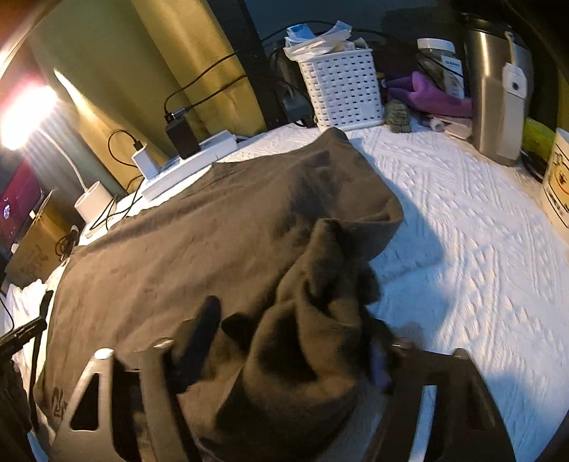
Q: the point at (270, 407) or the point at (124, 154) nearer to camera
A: The point at (270, 407)
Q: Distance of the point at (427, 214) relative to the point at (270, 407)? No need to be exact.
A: 17 cm
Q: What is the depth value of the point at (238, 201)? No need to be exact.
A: 21 cm
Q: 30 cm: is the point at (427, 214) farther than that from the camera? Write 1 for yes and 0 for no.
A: 0
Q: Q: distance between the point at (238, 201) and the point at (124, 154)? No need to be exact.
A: 32 cm
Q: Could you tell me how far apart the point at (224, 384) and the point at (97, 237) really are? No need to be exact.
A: 41 cm
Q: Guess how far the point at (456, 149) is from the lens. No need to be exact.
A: 18 cm
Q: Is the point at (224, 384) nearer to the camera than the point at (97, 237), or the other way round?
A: The point at (224, 384)
